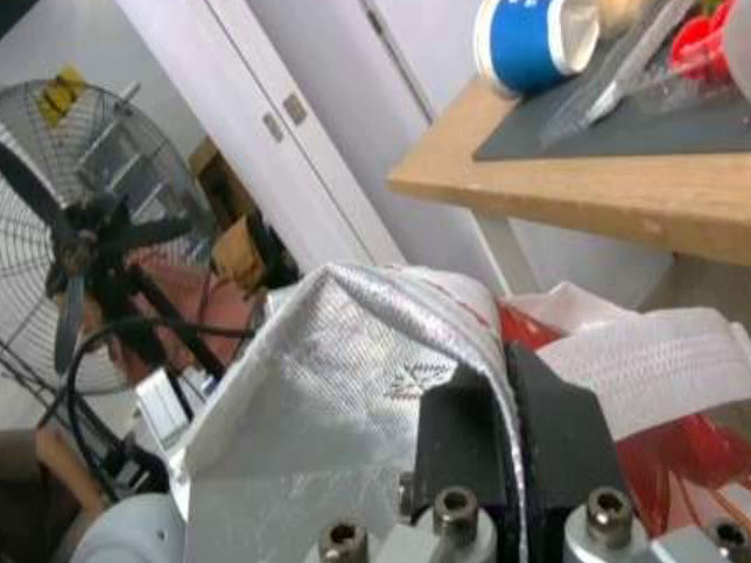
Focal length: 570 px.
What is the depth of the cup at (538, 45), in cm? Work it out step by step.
Physical size ~ 12.2 cm
Endpoints: (474, 37), (592, 52)
Apparent size = sqrt((592 - 474)**2 + (52 - 37)**2) = 119 px
Depth = focal length * physical size / apparent size = 570 * 12.2 / 119 = 58.4 cm
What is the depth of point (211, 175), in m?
4.124
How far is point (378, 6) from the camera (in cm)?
124.6
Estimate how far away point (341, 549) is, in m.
0.089
